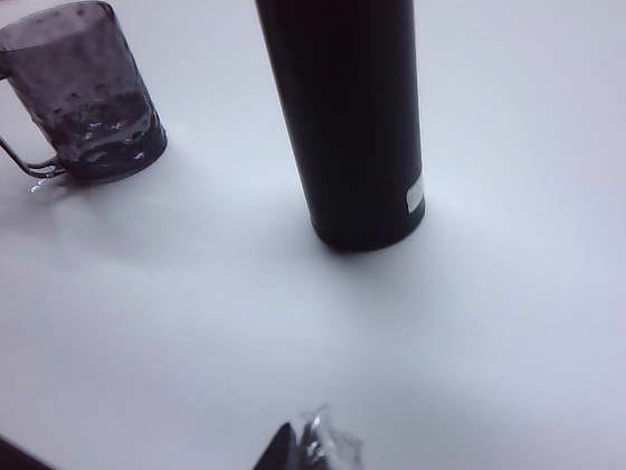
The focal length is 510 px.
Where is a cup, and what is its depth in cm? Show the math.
Location: (83, 90)
Opposite edges: (26, 17), (97, 183)
Size in pixels = sqrt((97 - 26)^2 + (183 - 17)^2) = 181 px
True size ≈ 11.9 cm
Depth = focal length * true size / size in pixels = 510 * 11.9 / 181 = 33.5 cm
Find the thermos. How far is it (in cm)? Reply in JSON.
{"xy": [345, 95], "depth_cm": 20.9}
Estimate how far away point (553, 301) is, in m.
0.226
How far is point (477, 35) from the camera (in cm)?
43.5
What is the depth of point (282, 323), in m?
0.241
